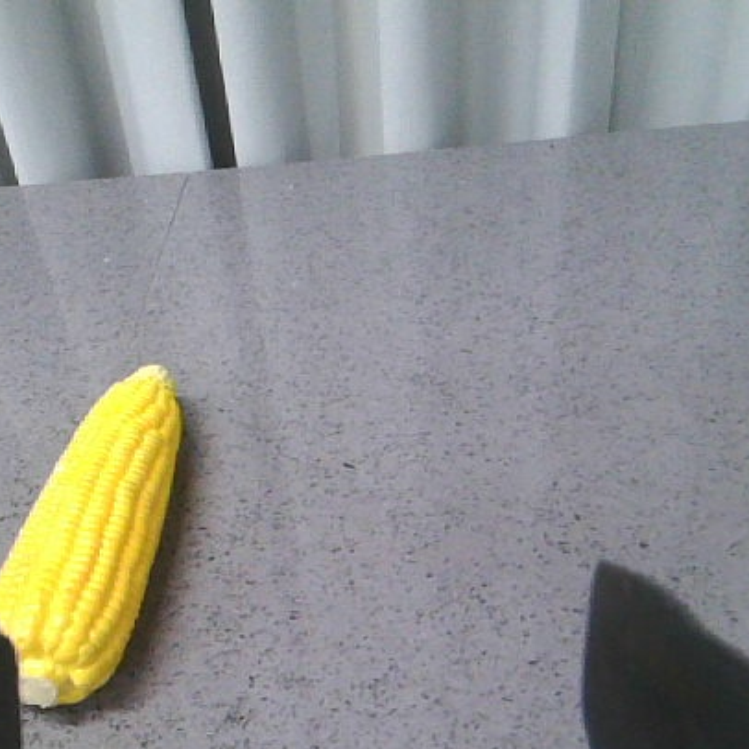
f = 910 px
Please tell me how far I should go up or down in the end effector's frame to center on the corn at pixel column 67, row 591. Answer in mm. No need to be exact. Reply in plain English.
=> In the gripper's frame, the vertical correction needed to align with the corn at pixel column 67, row 591 is 90 mm down.
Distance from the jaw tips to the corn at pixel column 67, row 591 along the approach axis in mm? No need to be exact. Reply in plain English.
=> Only counting the approach direction, the corn at pixel column 67, row 591 is forward of the fingertip plane by 168 mm.
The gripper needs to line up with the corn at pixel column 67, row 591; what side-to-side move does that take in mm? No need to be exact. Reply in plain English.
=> Measured left/right from the fingertips, the corn at pixel column 67, row 591 sits 79 mm to the left.
